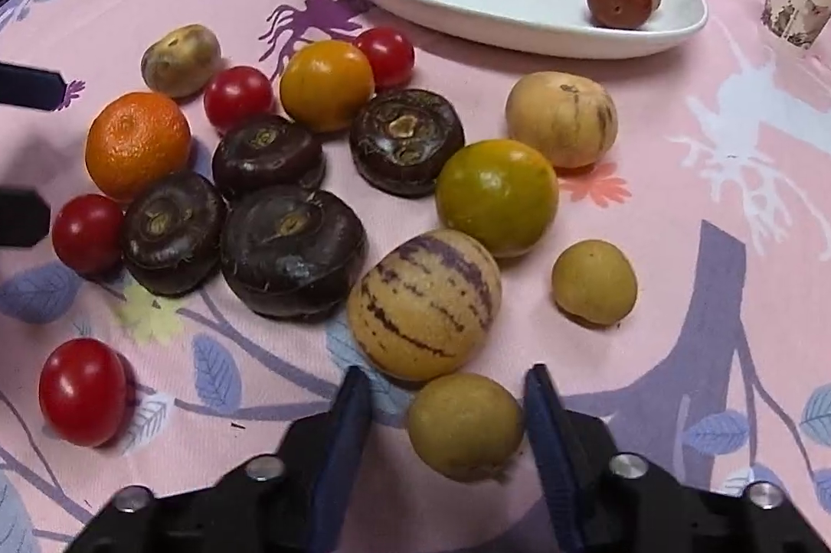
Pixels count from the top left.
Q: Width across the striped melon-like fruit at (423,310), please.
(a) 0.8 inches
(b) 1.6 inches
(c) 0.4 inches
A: (b) 1.6 inches
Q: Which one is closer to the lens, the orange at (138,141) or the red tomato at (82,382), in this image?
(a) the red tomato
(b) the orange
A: (a) the red tomato
